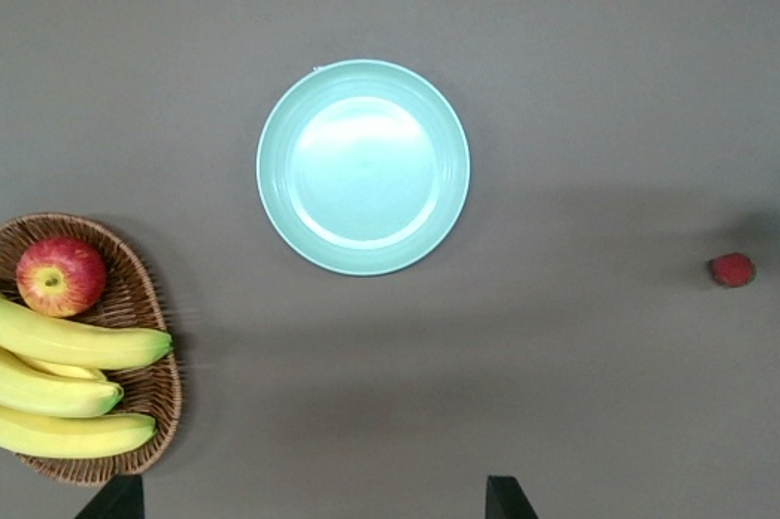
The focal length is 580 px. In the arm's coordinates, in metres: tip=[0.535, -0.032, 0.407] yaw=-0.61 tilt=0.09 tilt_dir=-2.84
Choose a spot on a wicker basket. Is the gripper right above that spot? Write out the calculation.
Wicker basket: at (140, 279)
Where the gripper would land: (366, 267)
Offset right in the image: about -0.217 m
Offset up in the image: about -0.007 m
Image right, in the arm's axes = (cos(yaw), sin(yaw)) = (cos(-0.61), sin(-0.61)) = (0.820, -0.573)
Image up, in the arm's axes = (-sin(yaw), cos(yaw)) = (0.573, 0.820)
Move = offset right * image right + offset up * image up = -0.217 * (0.820, -0.573) + (-0.007) * (0.573, 0.820) = (-0.182, 0.119) m
Goal = tip + move = (0.535, -0.032) + (-0.182, 0.119) = (0.353, 0.087) m
Length of the move = sqrt((-0.182)^2 + 0.119^2) = 0.217 m
Lined up (within 0.02 m)? 0.217 >= 0.02, so no
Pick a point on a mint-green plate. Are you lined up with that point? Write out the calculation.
Mint-green plate: at (364, 167)
Where the gripper would land: (366, 267)
Offset right in the image: about -0.001 m
Offset up in the image: about 0.093 m
Image right, in the arm's axes = (cos(yaw), sin(yaw)) = (cos(-0.61), sin(-0.61)) = (0.820, -0.573)
Image up, in the arm's axes = (-sin(yaw), cos(yaw)) = (0.573, 0.820)
Move = offset right * image right + offset up * image up = -0.001 * (0.820, -0.573) + 0.093 * (0.573, 0.820) = (0.052, 0.077) m
Goal = tip + move = (0.535, -0.032) + (0.052, 0.077) = (0.587, 0.045) m
Length of the move = sqrt(0.052^2 + 0.077^2) = 0.093 m
Lined up (within 0.02 m)? 0.093 >= 0.02, so no
